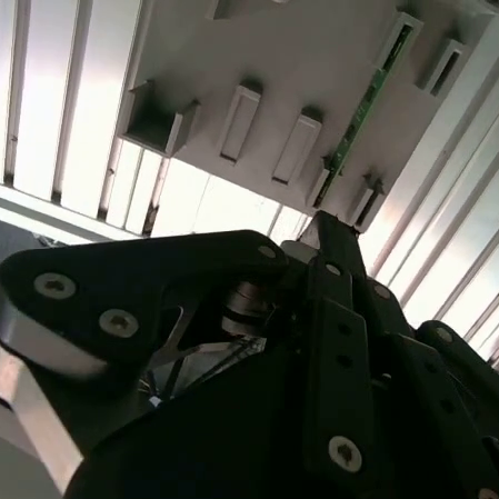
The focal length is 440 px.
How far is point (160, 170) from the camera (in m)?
0.36
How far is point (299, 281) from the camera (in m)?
0.12
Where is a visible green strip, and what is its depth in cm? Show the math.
Position in the image: (336, 163)
Edges: (313, 206), (407, 26)
Size in pixels = sqrt((407 - 313)^2 + (206 - 26)^2) = 203 px
Actual size: about 13.5 cm
Distance = focal length * actual size / size in pixels = 440 * 13.5 / 203 = 29.3 cm
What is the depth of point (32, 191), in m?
0.37
